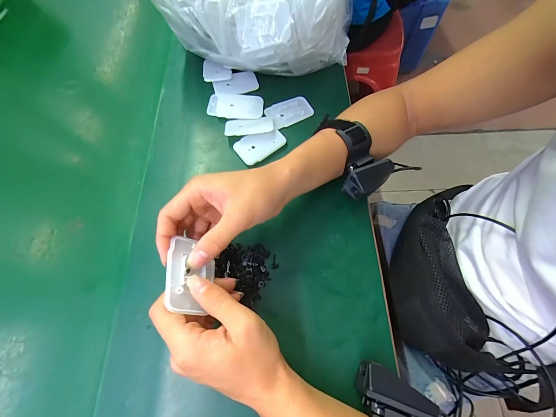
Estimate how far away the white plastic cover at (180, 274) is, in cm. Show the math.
Edges: (193, 239), (186, 314)
Real size ≈ 6.6 cm
Size in the image = √((193 - 186)² + (314 - 239)²) = 75 px
Focal length ≈ 260 px
Distance from the camera = focal length · real size / size in the image = 260 · 6.6 / 75 = 22.9 cm
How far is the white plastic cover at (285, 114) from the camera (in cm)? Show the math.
Edges: (266, 116), (306, 99)
Real size ≈ 6.6 cm
Size in the image = √((306 - 266)² + (116 - 99)²) = 43 px
Distance from the camera = focal length · real size / size in the image = 260 · 6.6 / 43 = 39.9 cm
